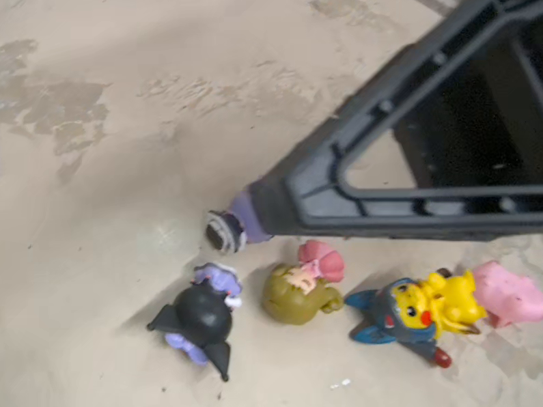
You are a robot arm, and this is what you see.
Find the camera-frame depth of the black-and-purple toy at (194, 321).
Roughly 269 millimeters from the viewpoint.
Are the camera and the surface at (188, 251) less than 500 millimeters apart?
yes
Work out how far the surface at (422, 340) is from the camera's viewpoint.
It's roughly 331 millimeters from the lens.
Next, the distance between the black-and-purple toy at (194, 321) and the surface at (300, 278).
Close to 76 millimeters.
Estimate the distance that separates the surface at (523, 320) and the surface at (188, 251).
Just about 230 millimeters.
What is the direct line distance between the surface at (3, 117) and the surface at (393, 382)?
Close to 339 millimeters.
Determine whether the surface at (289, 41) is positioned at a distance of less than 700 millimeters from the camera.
yes
